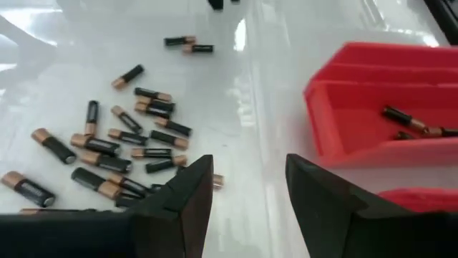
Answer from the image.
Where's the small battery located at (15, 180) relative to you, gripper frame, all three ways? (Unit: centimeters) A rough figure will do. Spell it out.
twenty-one centimetres left, seven centimetres down, nine centimetres forward
